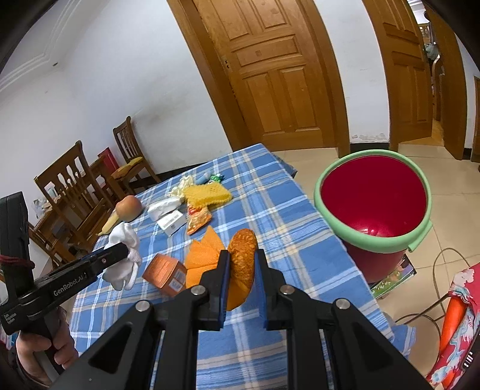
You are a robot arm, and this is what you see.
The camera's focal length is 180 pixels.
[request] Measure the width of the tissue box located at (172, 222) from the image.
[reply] ~2.0 inches
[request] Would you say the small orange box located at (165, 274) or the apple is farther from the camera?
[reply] The apple
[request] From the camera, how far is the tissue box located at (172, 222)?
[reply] ~13.0 inches
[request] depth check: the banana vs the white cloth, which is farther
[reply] The banana
